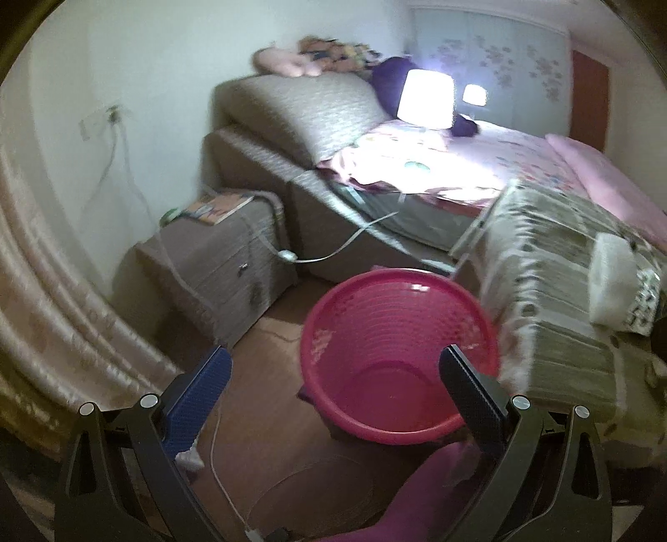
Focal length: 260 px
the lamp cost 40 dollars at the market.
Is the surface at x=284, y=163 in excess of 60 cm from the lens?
yes
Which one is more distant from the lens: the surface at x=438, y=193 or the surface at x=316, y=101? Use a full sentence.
Checking the surface at x=438, y=193 against the surface at x=316, y=101, the farther from the camera turns out to be the surface at x=316, y=101.
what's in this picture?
a bedroom with a gripper reaching toward a pink plastic basket, next to a bed, a lit lamp and a grey nightstand.
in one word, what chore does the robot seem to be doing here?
tidying
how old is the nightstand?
i can't tell its age from a photo.
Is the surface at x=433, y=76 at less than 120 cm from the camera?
yes
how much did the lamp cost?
40 dollars
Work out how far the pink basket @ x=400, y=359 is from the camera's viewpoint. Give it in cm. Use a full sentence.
Measured from the camera, the pink basket @ x=400, y=359 is 40.2 cm away.
